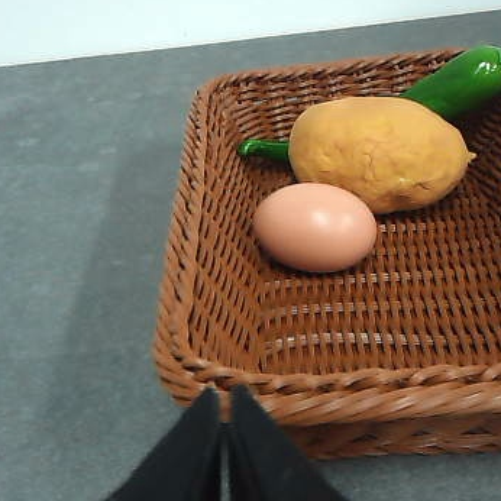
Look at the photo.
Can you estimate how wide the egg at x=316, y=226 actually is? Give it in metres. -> That'd be about 0.058 m.
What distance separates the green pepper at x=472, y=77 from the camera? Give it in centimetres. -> Somewhere near 37.0 cm.
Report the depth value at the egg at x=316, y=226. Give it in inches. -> 12.0 in from the camera.
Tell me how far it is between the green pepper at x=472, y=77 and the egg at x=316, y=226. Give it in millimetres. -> Straight line: 144 mm.
